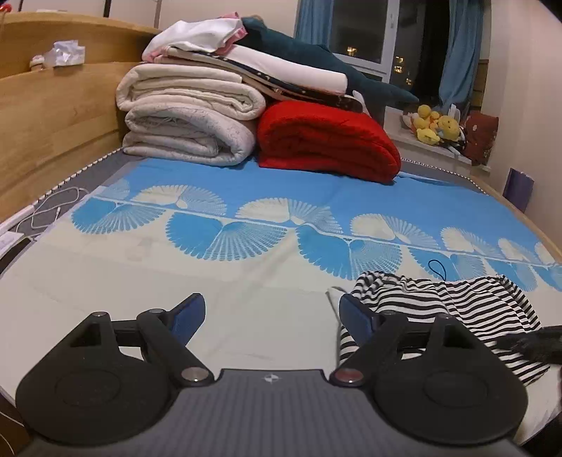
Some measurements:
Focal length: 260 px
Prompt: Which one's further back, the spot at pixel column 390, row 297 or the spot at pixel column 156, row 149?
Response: Of the two, the spot at pixel column 390, row 297 and the spot at pixel column 156, row 149, the farther is the spot at pixel column 156, row 149.

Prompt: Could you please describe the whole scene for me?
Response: The view looks across a bed covered in a white and blue fabric with a fan-like pattern, with a black gripper in the foreground and a black and white striped garment on the right. Folded and rolled bedding in white, red and other colours is stacked at the far side, near a wooden panel on the left. Behind it are a window with blue curtains and some yellow plush toys on the sill.

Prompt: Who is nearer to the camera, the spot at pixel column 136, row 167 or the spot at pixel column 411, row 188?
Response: Of the spot at pixel column 136, row 167 and the spot at pixel column 411, row 188, the lower depth value goes to the spot at pixel column 136, row 167.

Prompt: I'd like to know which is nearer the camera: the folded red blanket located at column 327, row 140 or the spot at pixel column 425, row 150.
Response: Looking at the folded red blanket located at column 327, row 140 and the spot at pixel column 425, row 150, what sits nearer the lens is the folded red blanket located at column 327, row 140.

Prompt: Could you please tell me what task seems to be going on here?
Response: Tidying or folding clothes on a bed

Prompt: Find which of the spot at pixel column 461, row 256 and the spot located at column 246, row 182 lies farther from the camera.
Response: Comparing the spot at pixel column 461, row 256 with the spot located at column 246, row 182, the object at greater depth is the spot located at column 246, row 182.

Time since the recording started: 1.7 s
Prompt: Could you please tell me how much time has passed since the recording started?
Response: 1.7 seconds have passed since the recording started.

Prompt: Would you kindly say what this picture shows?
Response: A black gripper is held over a bed with a striped garment lying on it and blankets piled at the far side.

